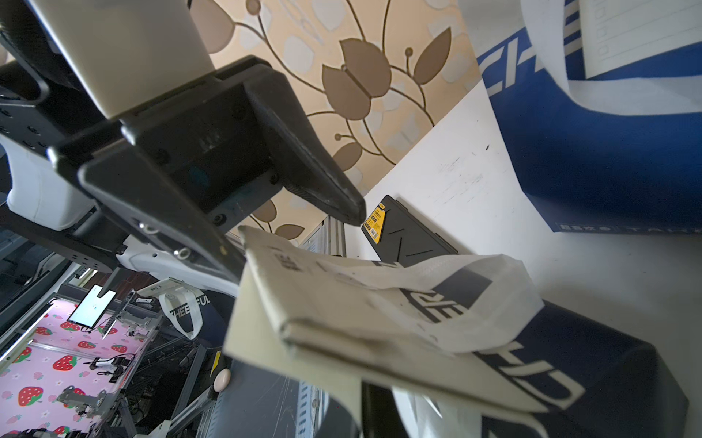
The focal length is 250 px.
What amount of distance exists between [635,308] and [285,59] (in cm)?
63.3

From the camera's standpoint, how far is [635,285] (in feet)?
0.640

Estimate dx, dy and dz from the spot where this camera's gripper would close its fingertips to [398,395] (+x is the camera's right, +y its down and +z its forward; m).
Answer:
(0.048, 0.150, 0.196)

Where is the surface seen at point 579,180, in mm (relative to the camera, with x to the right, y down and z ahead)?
(189, -27, 208)

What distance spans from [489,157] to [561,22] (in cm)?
24.5

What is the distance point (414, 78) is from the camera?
1.898ft

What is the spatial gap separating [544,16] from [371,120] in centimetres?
48.6

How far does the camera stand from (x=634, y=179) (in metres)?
0.183

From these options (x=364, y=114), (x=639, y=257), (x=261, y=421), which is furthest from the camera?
(x=364, y=114)

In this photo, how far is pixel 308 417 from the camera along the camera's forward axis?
1.265 feet

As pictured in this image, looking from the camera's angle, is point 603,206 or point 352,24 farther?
point 352,24

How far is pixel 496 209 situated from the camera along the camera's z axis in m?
0.322

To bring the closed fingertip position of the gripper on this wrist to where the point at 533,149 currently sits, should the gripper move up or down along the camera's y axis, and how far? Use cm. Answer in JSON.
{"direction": "up", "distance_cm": 10.3}

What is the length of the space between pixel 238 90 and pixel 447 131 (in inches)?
18.34

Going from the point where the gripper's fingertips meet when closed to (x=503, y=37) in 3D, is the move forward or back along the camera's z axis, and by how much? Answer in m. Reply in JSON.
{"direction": "forward", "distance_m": 0.088}

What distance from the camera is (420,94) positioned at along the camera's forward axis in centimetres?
60.0

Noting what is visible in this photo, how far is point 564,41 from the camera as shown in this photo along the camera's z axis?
168mm

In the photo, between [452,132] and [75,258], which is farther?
[452,132]

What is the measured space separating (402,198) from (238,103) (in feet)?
1.338

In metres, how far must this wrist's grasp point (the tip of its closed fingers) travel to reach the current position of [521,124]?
0.214

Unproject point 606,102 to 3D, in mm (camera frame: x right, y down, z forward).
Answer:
(166, -70, 163)

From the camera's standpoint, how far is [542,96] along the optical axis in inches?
7.34

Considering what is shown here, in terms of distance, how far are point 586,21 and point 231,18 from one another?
0.569 m

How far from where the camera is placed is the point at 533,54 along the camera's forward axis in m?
0.177

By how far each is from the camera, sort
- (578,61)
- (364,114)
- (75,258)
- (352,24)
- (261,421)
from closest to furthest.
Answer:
(578,61) → (75,258) → (261,421) → (352,24) → (364,114)

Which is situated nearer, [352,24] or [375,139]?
[352,24]

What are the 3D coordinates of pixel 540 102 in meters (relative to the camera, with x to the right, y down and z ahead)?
(0.141, -0.080, 0.189)
